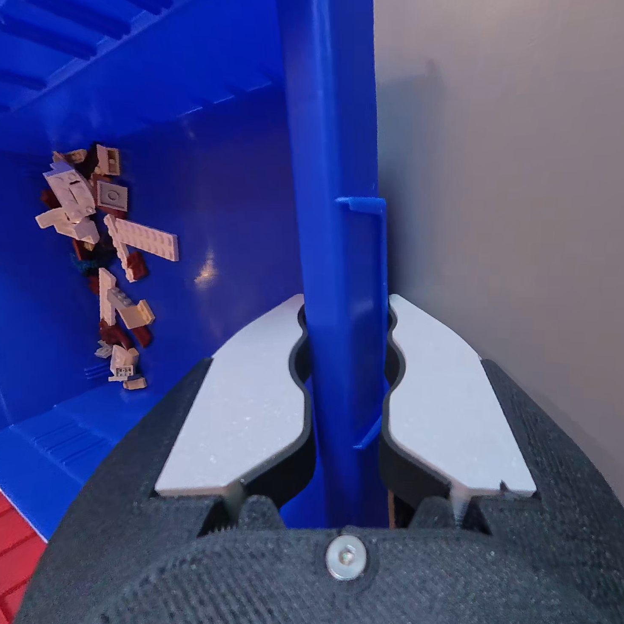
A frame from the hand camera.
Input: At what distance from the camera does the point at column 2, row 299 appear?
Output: around 27.7 cm
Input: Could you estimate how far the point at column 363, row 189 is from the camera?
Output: around 10.1 cm
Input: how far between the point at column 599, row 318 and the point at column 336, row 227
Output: around 8.8 cm
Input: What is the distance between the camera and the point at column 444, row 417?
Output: around 7.4 cm
